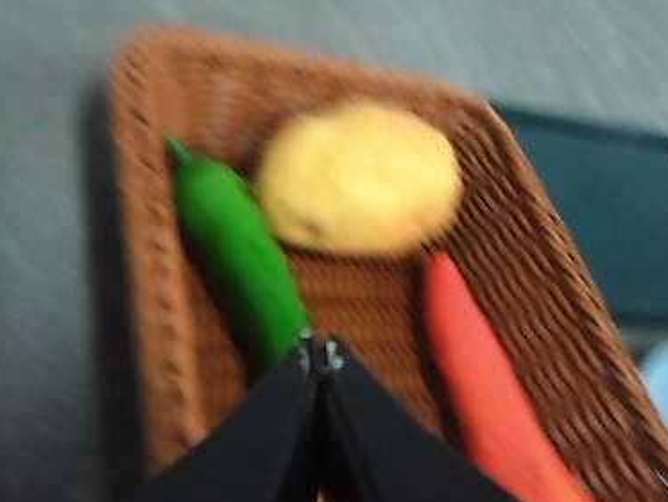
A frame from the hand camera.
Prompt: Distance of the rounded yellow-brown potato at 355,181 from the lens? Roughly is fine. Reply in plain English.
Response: The camera sees the rounded yellow-brown potato at 355,181 at a depth of 32 centimetres.

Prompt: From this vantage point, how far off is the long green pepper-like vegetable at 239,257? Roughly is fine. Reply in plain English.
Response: The long green pepper-like vegetable at 239,257 is at a depth of 30 centimetres.

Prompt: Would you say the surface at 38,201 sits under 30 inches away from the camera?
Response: yes

